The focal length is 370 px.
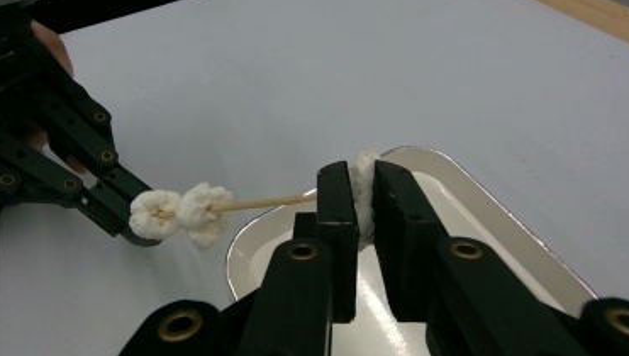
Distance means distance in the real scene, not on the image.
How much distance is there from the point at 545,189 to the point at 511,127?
2.16 inches

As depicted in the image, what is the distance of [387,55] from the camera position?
32.9cm

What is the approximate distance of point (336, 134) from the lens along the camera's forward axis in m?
0.274

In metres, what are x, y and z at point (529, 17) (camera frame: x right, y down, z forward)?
(0.208, -0.155, 0.342)

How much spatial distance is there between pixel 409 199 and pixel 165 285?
0.592ft

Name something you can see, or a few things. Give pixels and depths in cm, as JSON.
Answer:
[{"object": "white fluffy marshmallow", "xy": [363, 187], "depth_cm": 9.8}]

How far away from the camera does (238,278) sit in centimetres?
20.3

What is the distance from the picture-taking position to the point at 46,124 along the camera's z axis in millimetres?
188

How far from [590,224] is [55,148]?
0.304 meters

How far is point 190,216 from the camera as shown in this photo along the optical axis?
142 millimetres

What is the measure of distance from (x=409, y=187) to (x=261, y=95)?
0.246 metres

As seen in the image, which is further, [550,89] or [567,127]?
[550,89]

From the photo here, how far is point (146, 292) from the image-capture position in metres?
0.214

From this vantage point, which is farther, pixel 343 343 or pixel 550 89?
pixel 550 89

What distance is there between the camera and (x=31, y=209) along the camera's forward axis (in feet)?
0.853

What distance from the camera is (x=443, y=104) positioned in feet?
0.925

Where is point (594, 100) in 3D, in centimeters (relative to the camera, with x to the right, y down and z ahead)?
(21.2, -5.8, 26.7)

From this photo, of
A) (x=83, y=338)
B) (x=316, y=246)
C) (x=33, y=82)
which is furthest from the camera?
(x=83, y=338)
